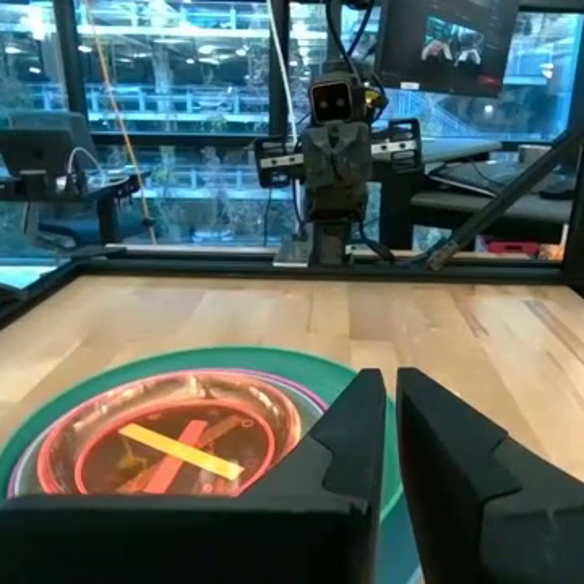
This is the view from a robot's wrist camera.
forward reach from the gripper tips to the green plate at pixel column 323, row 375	11.3 inches.
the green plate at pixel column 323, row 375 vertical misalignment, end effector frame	Down by 6.0 inches.
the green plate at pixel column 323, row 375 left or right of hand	Left.
